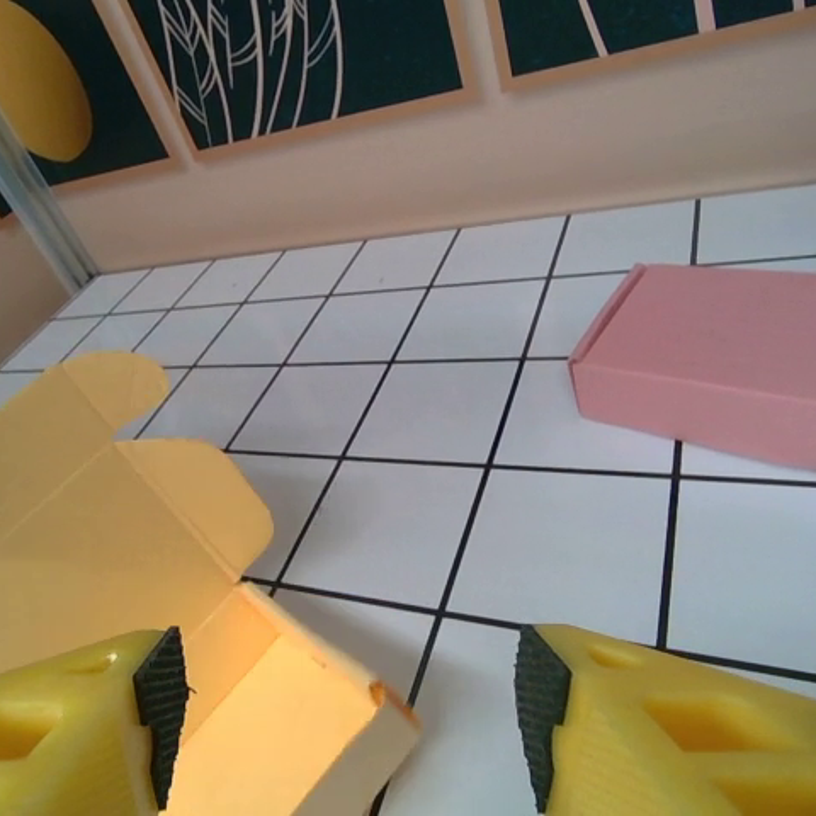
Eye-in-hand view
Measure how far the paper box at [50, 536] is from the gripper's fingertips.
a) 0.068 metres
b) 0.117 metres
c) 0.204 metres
c
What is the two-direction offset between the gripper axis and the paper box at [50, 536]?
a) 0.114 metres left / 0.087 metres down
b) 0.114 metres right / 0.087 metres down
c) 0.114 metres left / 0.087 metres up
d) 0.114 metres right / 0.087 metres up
a
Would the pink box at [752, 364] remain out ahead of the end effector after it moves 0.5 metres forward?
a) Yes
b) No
b
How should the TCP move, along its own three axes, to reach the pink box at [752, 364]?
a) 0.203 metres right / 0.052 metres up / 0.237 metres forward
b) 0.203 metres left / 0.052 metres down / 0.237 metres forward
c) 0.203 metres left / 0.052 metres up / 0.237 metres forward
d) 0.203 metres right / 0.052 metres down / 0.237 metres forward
d
